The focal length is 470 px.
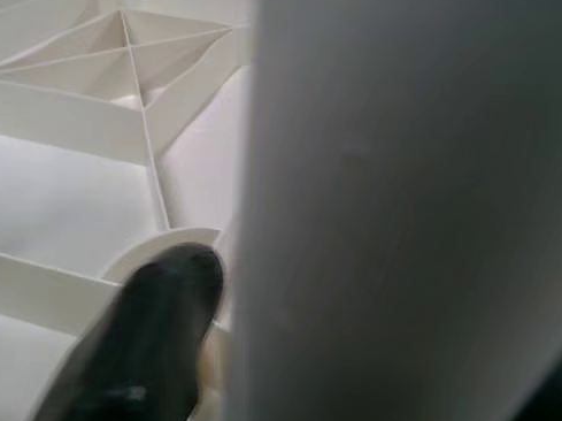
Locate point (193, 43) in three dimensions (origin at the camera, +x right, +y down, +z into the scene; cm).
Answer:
(-5.5, -10.5, 29.0)

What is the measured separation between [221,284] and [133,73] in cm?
19.7

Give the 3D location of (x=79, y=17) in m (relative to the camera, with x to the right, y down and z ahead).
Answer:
(-0.151, -0.144, 0.342)

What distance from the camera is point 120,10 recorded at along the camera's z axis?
1.139ft

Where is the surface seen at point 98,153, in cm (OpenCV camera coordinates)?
(-8.4, -2.6, 21.1)

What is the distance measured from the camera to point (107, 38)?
31.1cm

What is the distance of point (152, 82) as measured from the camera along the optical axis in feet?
0.87

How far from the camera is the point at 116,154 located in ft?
0.69

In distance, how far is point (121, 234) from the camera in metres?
0.16

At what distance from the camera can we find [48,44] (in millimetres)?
264

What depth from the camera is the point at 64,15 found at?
334 millimetres

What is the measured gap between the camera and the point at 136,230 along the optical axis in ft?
0.54

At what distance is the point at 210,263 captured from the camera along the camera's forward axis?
9.2 centimetres
